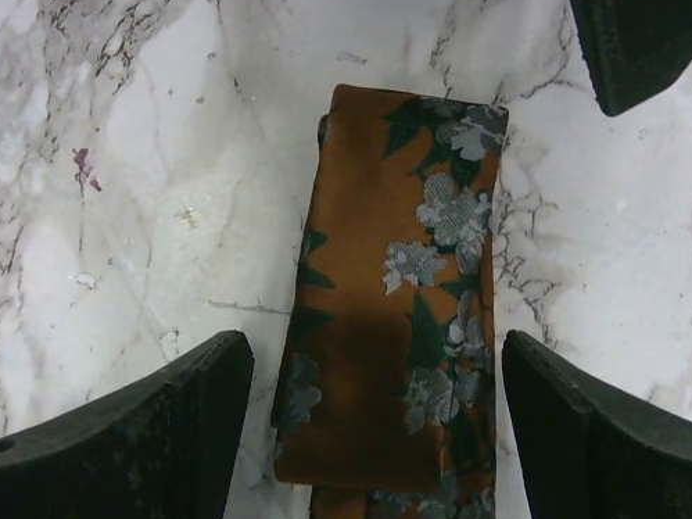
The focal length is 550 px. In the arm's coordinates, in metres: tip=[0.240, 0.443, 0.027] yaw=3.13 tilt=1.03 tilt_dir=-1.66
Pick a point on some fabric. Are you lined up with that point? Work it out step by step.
Fabric: pixel (384, 405)
Spot straight below the gripper: (372, 345)
Error right in the image ≈ 0.000 m
Error up in the image ≈ -0.014 m
Image right, in the arm's axes = (cos(yaw), sin(yaw)) = (cos(3.13), sin(3.13)) = (-1.000, 0.012)
Image up, in the arm's axes = (-sin(yaw), cos(yaw)) = (-0.012, -1.000)
Move = error right · image right + error up · image up = 0.000 · (-1.000, 0.012) + (-0.014) · (-0.012, -1.000) = (0.000, 0.014) m
New position = tip + move = (0.240, 0.443) + (0.000, 0.014) = (0.240, 0.457) m
Length of the move = √(0.000² + 0.014²) = 0.014 m
Lined up (within 0.02 m)? 0.014 < 0.02, so yes
